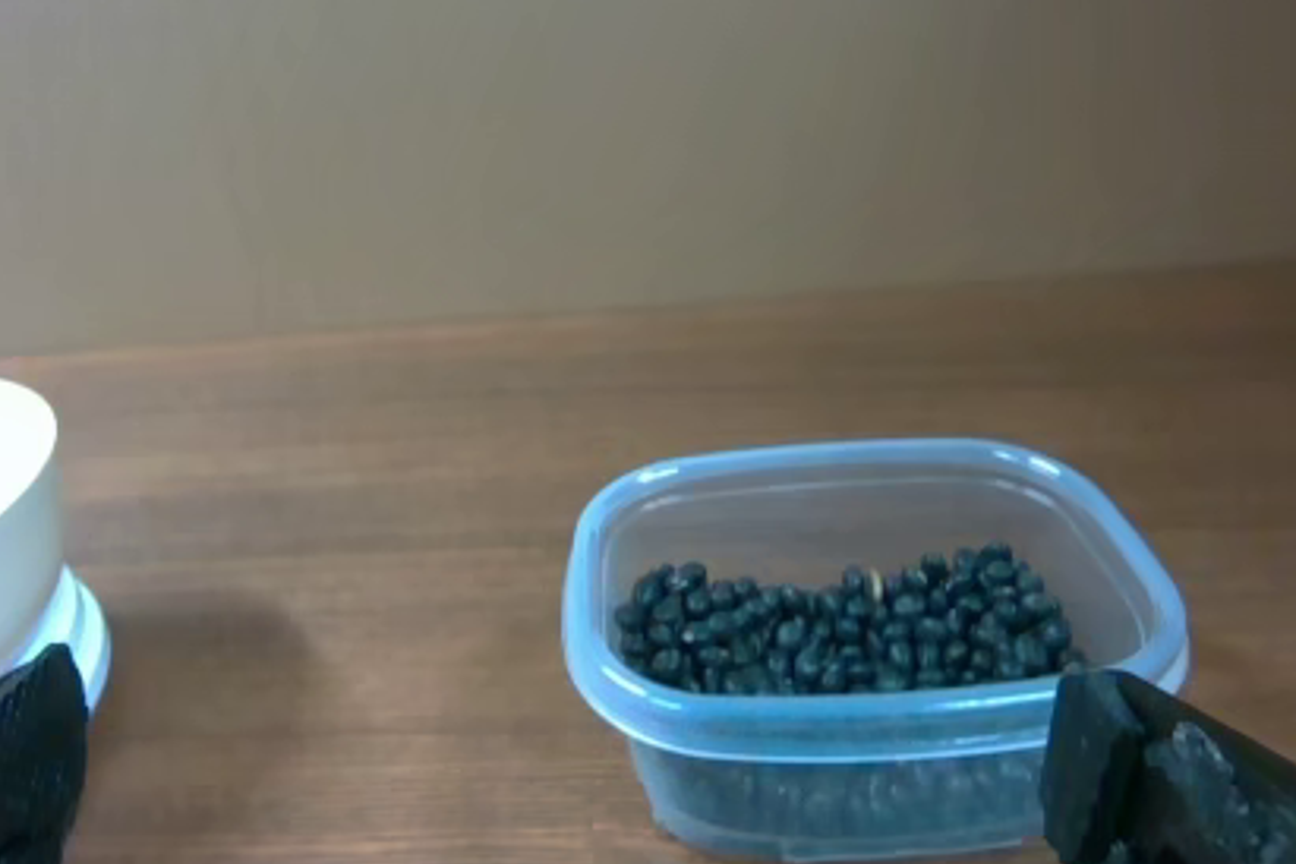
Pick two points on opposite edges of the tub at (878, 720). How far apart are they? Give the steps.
True size ≈ 15.4 cm
Edge pixels: (567, 668), (1187, 632)
Apparent size = √((1187 - 567)² + (668 - 632)²) = 621 px
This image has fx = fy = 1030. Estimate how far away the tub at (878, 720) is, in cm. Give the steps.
Distance = focal length · true size / apparent size = 1030 · 15.4 / 621 = 25.5 cm
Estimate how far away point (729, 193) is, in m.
0.599
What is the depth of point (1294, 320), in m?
0.544
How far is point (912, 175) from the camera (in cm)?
59.3
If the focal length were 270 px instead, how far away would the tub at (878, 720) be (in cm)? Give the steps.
Distance = focal length · true size / apparent size = 270 · 15.4 / 621 = 6.7 cm
